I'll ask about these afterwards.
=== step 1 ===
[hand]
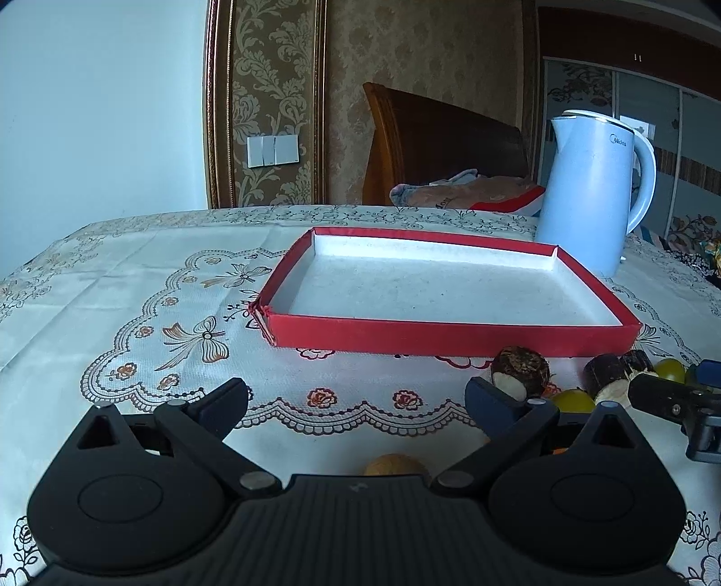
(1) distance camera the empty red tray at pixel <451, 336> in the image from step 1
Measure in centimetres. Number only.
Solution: 22.5
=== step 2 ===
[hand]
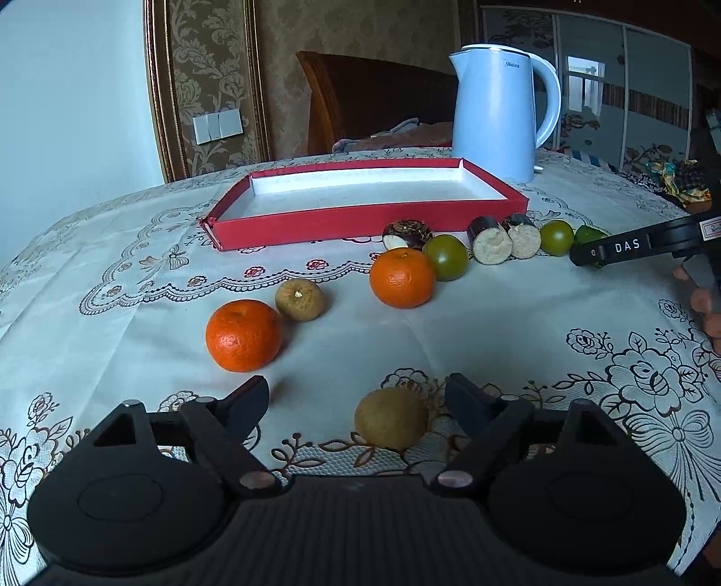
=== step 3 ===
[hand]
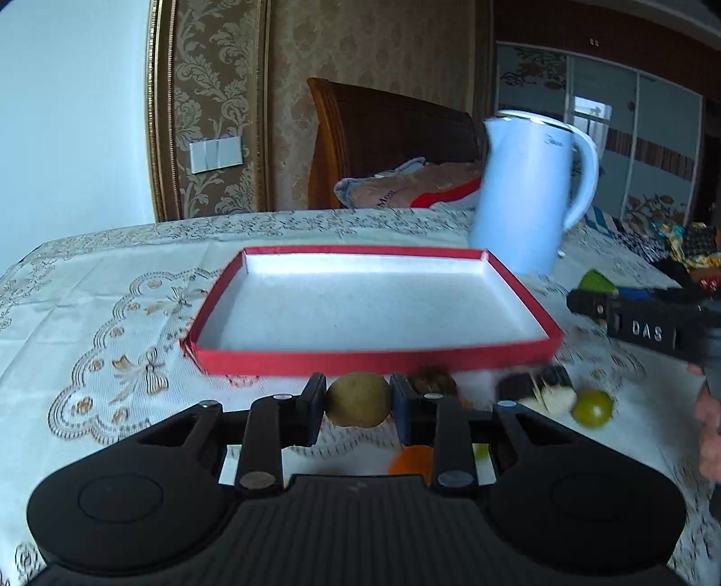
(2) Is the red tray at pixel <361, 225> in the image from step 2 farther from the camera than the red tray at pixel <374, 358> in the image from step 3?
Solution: yes
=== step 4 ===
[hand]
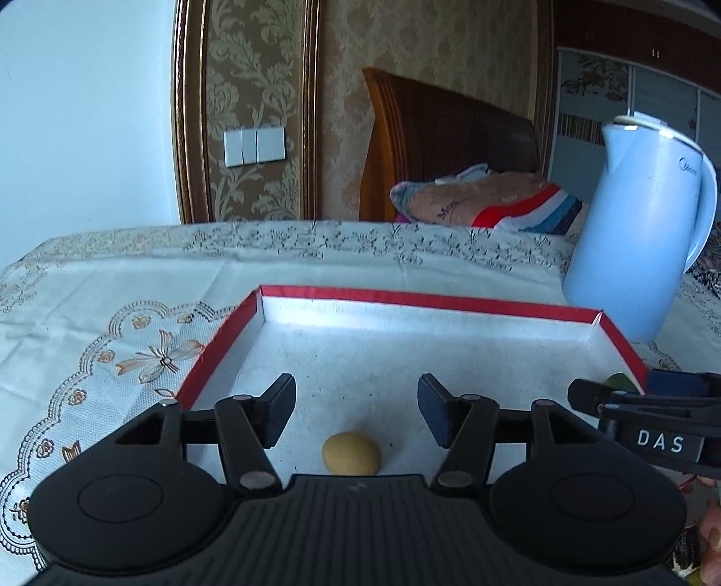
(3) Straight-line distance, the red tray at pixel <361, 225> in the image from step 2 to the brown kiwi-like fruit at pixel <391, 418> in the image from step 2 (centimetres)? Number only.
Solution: 21.1
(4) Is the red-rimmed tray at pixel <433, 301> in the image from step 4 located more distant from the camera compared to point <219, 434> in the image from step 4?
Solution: yes
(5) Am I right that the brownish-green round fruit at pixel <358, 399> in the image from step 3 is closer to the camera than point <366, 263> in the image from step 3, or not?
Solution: yes
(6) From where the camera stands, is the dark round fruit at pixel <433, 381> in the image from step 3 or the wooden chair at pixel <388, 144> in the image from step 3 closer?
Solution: dark round fruit
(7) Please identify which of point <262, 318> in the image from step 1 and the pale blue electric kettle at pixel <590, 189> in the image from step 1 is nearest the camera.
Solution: point <262, 318> in the image from step 1
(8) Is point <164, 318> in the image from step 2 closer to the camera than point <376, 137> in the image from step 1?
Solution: yes
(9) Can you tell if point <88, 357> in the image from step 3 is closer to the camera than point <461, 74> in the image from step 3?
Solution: yes
